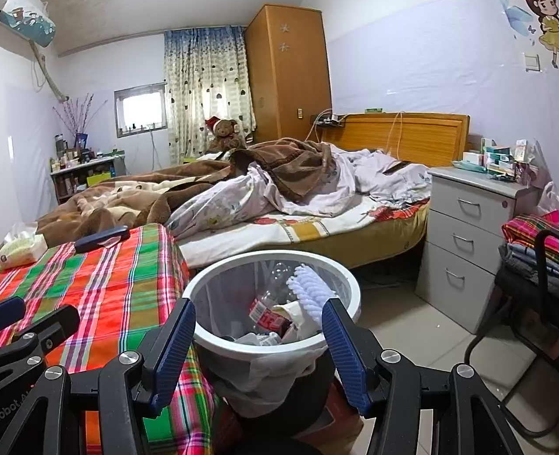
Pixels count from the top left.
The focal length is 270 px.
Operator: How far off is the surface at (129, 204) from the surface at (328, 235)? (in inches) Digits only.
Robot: 30
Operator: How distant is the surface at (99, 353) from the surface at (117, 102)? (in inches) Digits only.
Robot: 116
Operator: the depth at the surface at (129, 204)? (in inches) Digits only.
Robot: 37
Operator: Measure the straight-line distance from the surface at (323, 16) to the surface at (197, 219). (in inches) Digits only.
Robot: 92
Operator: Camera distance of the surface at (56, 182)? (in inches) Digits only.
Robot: 74
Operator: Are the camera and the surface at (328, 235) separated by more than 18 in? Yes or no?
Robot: yes
